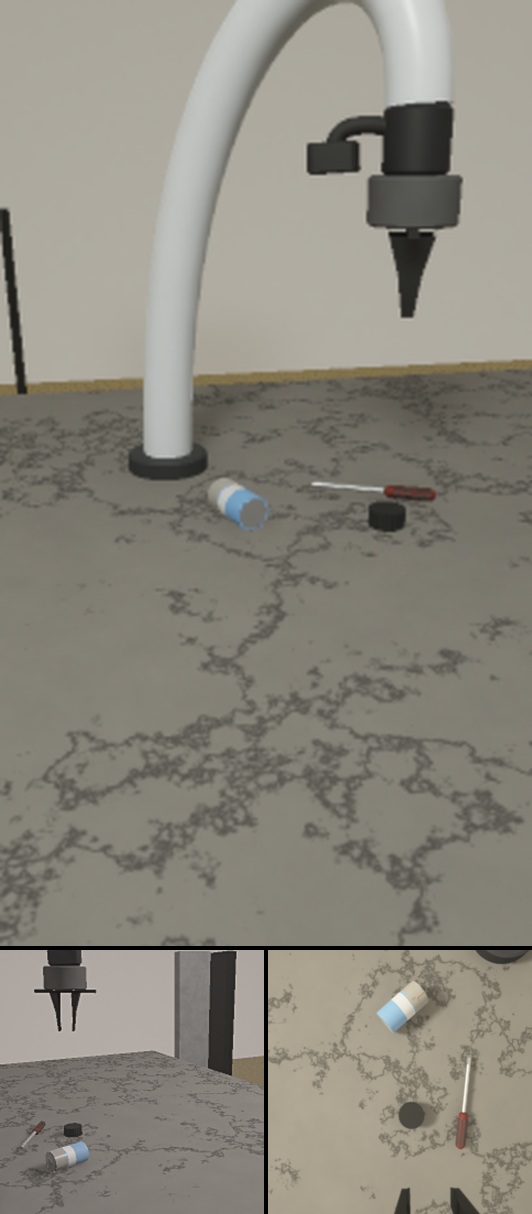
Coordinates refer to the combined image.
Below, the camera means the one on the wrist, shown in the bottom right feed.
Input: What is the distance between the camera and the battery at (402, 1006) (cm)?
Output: 28 cm
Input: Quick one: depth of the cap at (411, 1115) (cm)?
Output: 30 cm
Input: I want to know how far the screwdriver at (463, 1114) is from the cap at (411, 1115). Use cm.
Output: 7 cm
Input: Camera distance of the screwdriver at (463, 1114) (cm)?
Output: 30 cm
